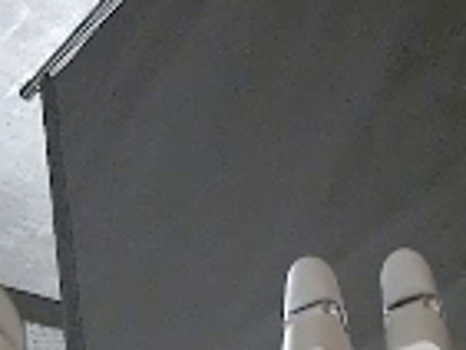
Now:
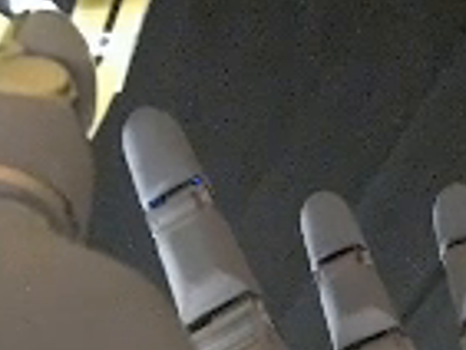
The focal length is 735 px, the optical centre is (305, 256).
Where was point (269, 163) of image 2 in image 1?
[416, 199]
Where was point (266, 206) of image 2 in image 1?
[400, 235]
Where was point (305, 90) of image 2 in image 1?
out of view
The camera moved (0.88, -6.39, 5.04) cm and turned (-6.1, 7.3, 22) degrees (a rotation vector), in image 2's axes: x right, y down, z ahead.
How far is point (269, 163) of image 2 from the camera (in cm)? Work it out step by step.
Same point in image 1: (416, 199)
Lens distortion: small, but non-square pixels can throw off triangulation
Depth by eye: about 61.7 cm
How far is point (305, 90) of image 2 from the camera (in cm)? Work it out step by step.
Same point in image 1: out of view, so can't triangulate
Depth by eye: about 59.7 cm
